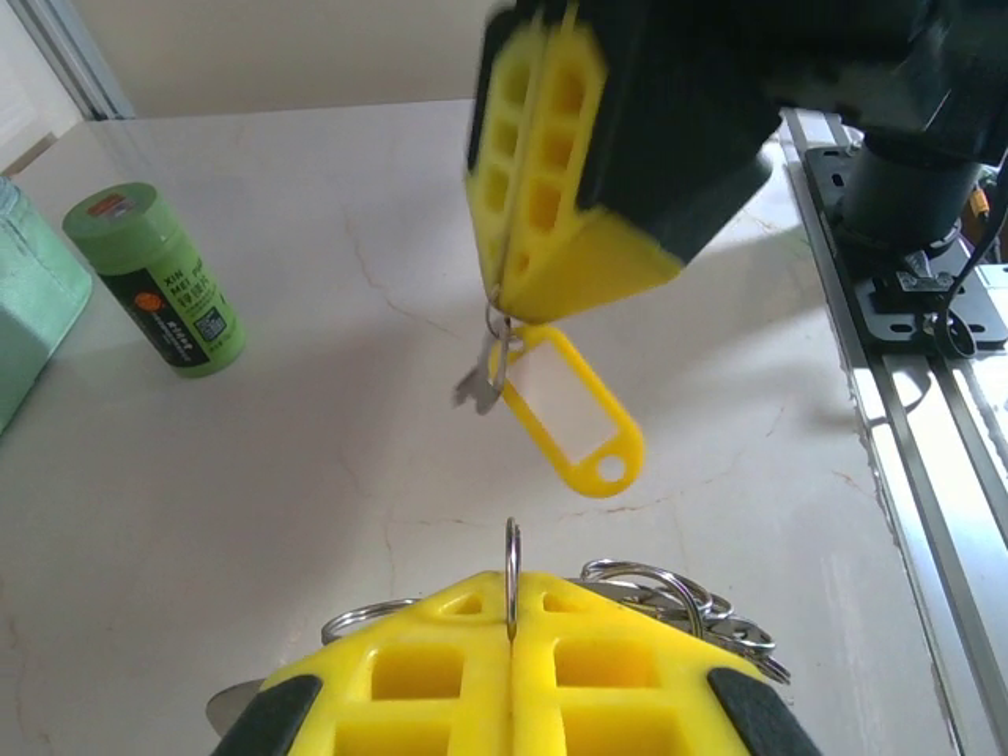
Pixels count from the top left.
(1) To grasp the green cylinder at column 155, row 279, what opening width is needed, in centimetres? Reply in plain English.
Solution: Best guess: 4.9 centimeters.
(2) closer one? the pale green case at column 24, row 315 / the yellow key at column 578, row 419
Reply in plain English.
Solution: The yellow key, by the look of it.
